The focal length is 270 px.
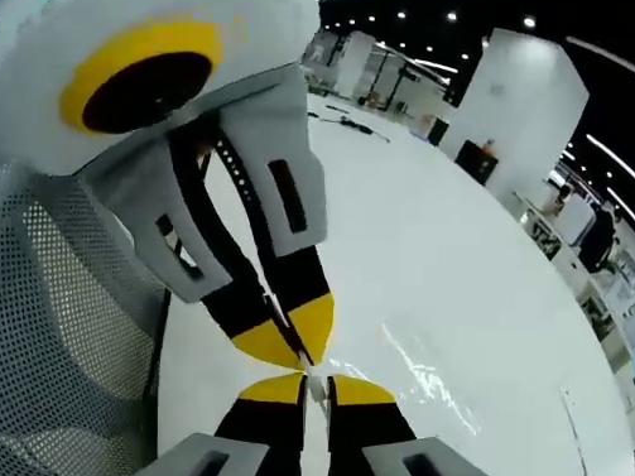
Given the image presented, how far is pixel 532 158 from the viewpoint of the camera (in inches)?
60.56

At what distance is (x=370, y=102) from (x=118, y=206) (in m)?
5.459

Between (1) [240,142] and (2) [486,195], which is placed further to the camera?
(2) [486,195]

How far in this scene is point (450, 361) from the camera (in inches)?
10.23

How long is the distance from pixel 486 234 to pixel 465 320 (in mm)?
417

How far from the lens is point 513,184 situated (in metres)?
1.714

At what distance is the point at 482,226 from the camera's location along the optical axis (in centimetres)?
66.5

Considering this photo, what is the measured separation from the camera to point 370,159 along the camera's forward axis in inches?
27.74

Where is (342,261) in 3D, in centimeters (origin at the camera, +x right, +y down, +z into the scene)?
(3.1, 3.0, 33.1)

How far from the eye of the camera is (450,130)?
2059 mm

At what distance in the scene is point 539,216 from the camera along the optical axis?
1532 millimetres

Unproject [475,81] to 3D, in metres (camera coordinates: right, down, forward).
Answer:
(1.406, -1.400, 1.763)

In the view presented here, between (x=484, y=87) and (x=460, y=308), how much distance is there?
2319mm

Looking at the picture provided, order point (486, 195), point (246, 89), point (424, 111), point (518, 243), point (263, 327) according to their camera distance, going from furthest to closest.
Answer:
point (424, 111)
point (486, 195)
point (518, 243)
point (263, 327)
point (246, 89)

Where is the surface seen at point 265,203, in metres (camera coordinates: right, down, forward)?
(-0.019, -0.012, 0.094)

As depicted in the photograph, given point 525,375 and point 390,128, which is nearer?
point 525,375

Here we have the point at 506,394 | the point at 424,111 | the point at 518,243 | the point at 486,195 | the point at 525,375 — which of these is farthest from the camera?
the point at 424,111

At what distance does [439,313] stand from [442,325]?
0.019 metres

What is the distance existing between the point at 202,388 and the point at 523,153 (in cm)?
236.4

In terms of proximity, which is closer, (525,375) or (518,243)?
(525,375)

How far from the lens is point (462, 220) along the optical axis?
62.9cm

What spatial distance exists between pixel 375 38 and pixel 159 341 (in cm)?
555.4

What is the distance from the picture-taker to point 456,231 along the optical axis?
1.816 ft
